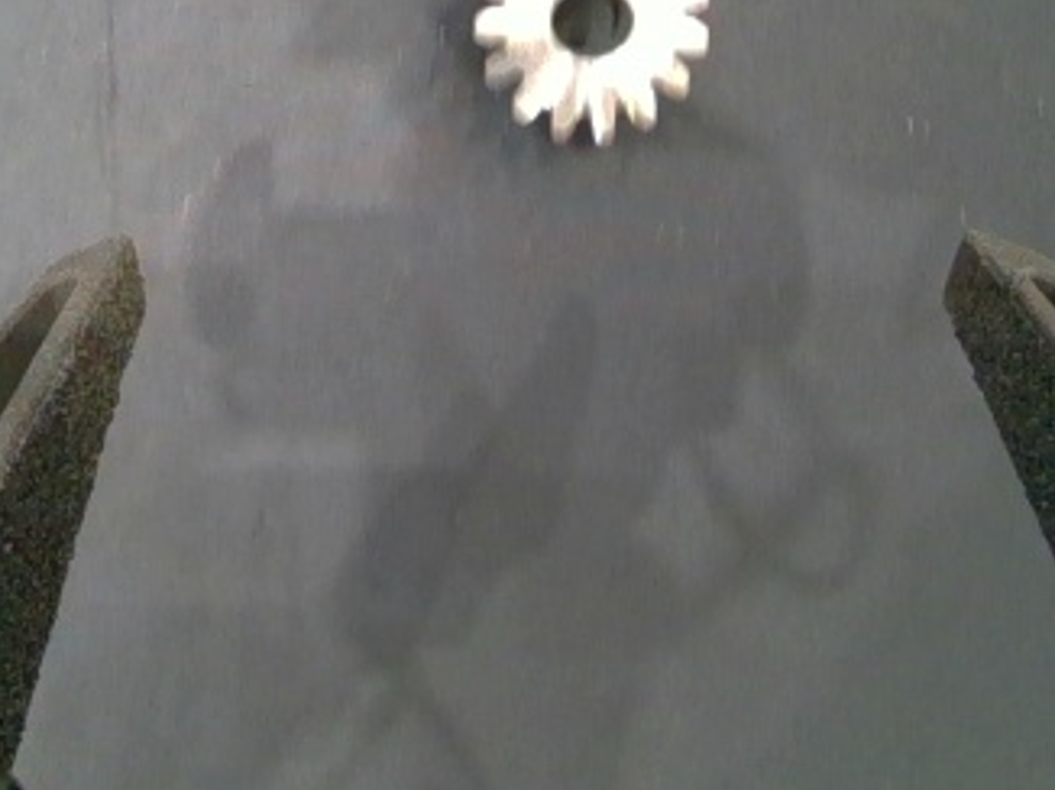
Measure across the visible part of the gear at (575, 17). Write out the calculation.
Physical span ≈ 3.9 cm
Edges: (477, 17), (694, 17)
Span in the image = 694 − 477 = 217 px
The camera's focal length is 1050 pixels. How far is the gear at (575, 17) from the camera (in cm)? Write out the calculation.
Depth = focal length × physical span ÷ span in the image = 1050 × 3.9 ÷ 217 = 18.9 cm
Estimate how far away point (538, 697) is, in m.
0.269
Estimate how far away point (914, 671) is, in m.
0.262
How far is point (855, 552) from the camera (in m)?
0.252
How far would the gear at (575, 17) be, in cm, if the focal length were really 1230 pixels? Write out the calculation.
Depth = focal length × physical span ÷ span in the image = 1230 × 3.9 ÷ 217 = 22.1 cm
